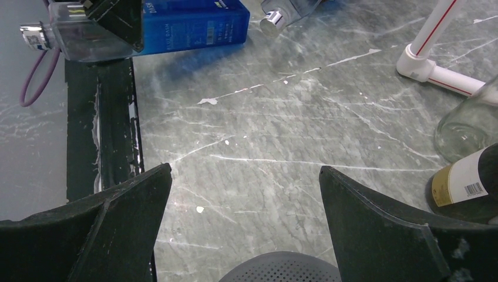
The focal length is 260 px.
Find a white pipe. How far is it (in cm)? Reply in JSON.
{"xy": [431, 27], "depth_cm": 32.5}
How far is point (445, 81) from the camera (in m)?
0.380
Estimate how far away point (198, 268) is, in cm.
32.8
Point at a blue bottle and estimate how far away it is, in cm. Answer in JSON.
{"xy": [187, 24], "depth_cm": 38.4}
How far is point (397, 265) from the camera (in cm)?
6.7
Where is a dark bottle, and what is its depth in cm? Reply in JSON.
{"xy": [462, 186], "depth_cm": 26.5}
